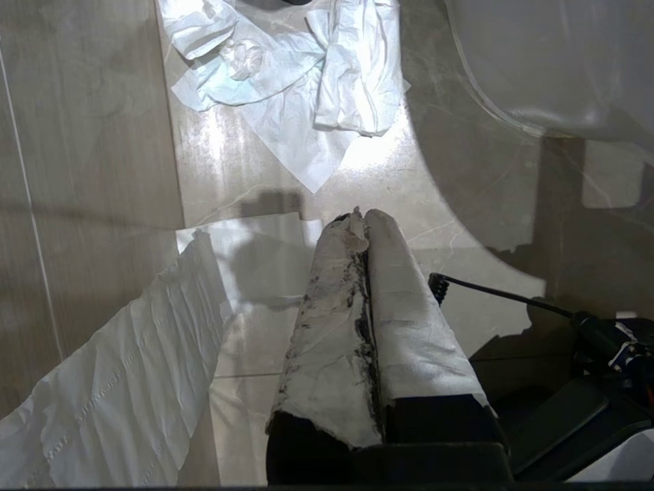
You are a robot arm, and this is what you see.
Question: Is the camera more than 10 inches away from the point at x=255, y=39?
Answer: Yes

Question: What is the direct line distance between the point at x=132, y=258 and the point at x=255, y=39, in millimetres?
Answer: 287

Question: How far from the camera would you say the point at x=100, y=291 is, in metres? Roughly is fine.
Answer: 0.36

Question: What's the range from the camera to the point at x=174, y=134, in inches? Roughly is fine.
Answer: 21

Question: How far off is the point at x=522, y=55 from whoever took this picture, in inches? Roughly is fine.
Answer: 17

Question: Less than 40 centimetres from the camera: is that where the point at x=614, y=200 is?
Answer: No

